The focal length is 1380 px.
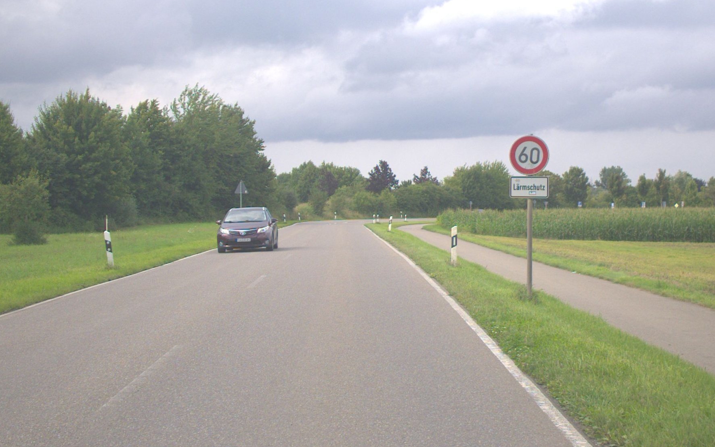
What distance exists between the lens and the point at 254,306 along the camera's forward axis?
19410 mm

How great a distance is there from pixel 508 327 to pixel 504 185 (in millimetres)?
5769

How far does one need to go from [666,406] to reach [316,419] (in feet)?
8.73

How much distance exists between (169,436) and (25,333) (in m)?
7.80

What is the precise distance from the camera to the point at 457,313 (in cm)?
1828

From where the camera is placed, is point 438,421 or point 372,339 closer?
point 438,421

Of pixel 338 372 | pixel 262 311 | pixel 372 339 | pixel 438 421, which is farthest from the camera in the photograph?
pixel 262 311

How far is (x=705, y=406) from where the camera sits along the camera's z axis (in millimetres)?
10076

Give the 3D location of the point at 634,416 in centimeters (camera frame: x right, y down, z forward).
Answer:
(187, 130, 935)

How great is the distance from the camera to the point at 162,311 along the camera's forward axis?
61.9 ft

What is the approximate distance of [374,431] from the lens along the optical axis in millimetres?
9017

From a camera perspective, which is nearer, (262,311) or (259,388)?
(259,388)

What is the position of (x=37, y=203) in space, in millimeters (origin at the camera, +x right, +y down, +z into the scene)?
(-16638, -1052, 71934)

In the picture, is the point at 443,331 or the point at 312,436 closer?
the point at 312,436

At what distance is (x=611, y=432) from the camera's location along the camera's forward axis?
9021 mm

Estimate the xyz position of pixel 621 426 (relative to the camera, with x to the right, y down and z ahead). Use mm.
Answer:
(1707, 1305, 8953)

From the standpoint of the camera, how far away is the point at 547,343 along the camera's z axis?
45.4 feet

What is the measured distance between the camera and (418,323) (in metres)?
16.7

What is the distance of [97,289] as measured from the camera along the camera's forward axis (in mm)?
24714

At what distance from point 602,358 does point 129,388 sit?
455cm

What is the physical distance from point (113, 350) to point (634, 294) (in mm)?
18861

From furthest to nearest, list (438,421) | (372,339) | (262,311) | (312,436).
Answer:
1. (262,311)
2. (372,339)
3. (438,421)
4. (312,436)

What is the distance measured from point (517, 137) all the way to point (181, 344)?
8.09 metres
